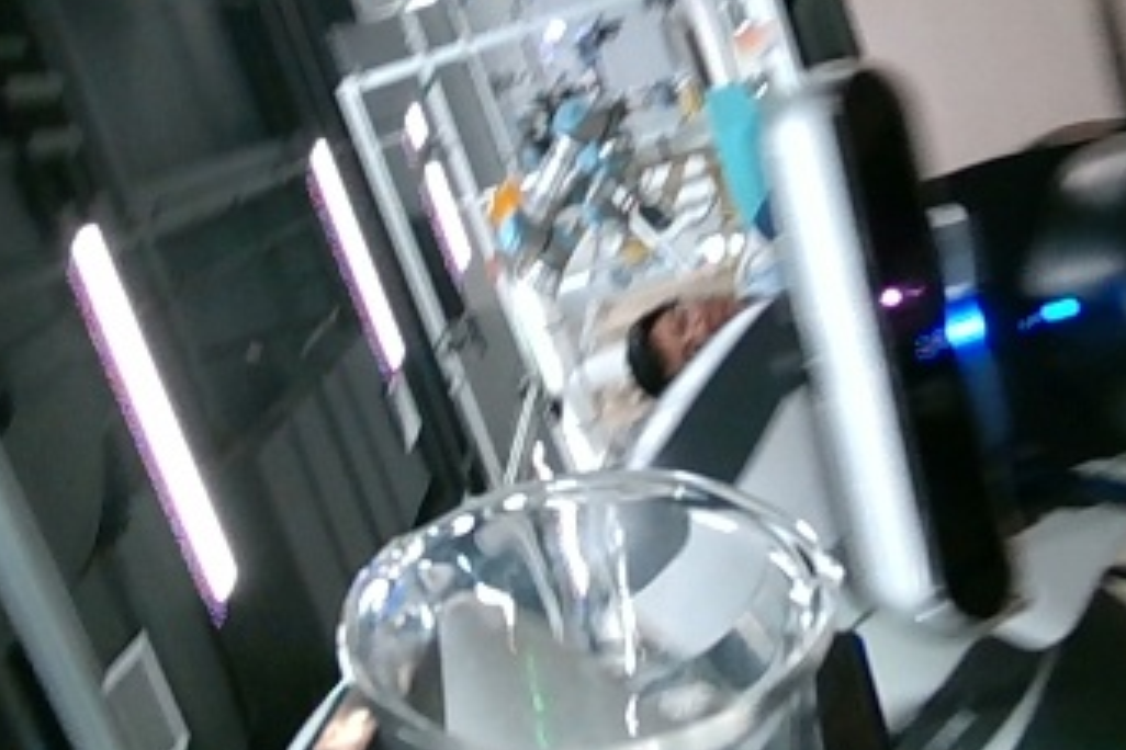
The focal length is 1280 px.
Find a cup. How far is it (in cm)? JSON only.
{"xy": [581, 659], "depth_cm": 15.5}
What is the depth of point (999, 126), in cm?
95.6
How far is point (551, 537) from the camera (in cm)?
15.8
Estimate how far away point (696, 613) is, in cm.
15.6
